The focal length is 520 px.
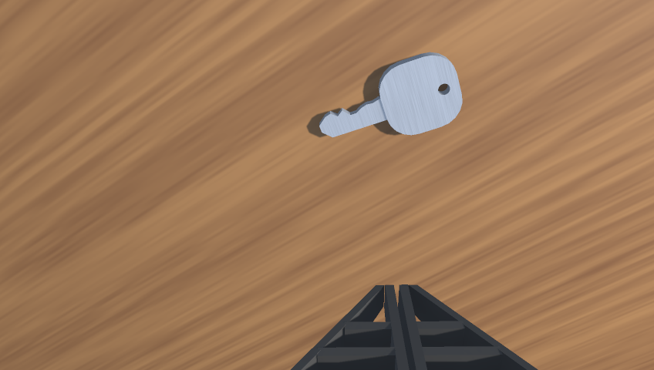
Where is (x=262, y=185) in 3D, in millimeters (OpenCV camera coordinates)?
(-24, 0, 197)

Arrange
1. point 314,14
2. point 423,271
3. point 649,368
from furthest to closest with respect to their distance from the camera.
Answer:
point 649,368, point 423,271, point 314,14

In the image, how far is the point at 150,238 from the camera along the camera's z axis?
20.9 cm

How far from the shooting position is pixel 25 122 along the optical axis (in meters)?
0.183

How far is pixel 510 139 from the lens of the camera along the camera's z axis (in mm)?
188

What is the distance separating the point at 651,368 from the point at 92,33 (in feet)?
0.934

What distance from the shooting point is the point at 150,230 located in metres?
0.207

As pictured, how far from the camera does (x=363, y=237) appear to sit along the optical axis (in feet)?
0.690

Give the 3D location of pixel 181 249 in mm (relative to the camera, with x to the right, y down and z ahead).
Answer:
(-60, 26, 212)

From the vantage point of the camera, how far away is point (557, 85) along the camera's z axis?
0.178m

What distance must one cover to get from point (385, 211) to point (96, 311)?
0.136 metres

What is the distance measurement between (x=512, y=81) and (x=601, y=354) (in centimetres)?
15.2

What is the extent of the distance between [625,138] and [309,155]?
115mm

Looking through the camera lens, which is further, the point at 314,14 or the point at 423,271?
the point at 423,271

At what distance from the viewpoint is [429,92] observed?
17.5 cm

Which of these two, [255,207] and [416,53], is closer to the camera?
[416,53]

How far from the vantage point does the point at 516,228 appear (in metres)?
0.209
